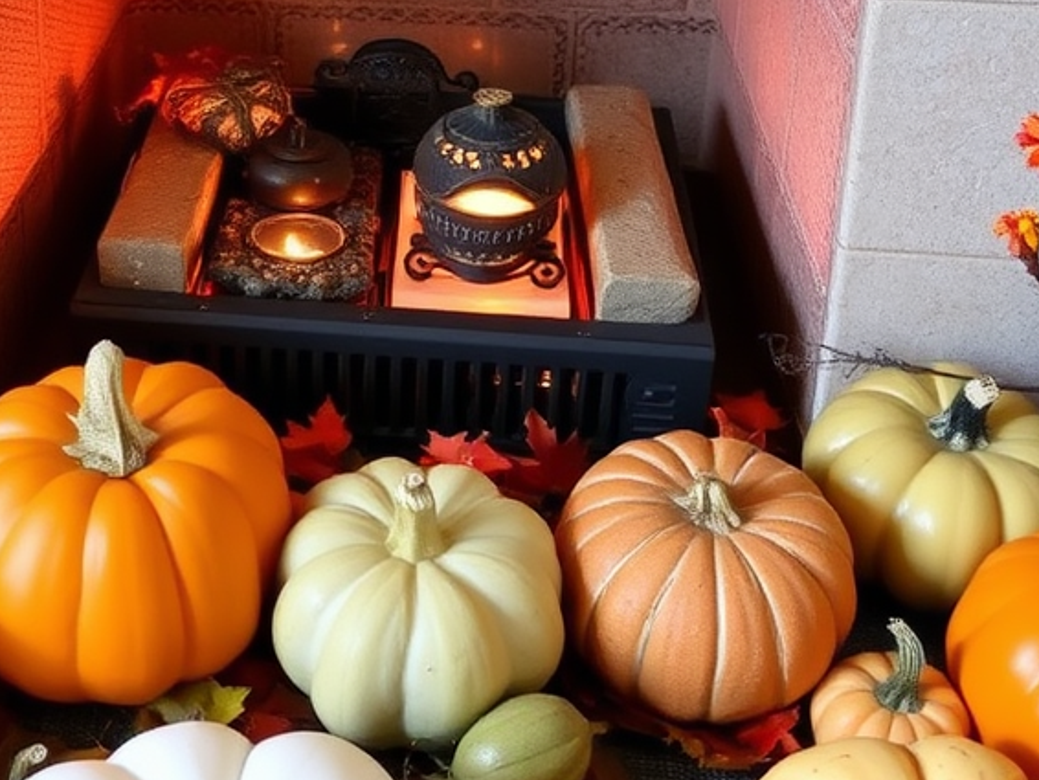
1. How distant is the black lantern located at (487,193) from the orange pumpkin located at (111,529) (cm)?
33.8 cm or so.
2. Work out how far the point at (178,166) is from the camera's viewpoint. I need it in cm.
That's 160.0 cm.
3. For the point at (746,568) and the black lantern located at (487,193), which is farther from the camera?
The black lantern located at (487,193) sits farther back.
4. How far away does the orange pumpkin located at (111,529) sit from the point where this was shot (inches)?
50.8 in or so.
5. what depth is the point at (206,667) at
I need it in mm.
It's roughly 1327 mm from the lens.
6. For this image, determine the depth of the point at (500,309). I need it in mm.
1503 mm, roughly.
